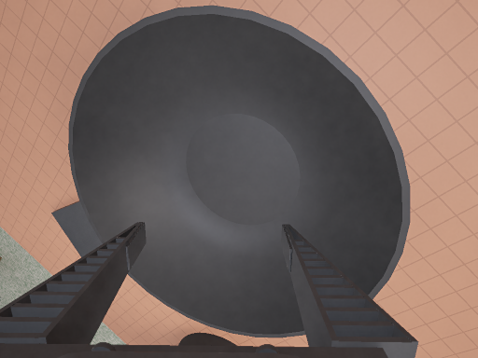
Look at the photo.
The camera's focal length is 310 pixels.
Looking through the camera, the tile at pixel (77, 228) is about 27.8 centimeters away.
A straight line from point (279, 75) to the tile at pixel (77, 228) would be 23.0 centimeters long.
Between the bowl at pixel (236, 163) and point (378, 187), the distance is 8.8 centimeters.
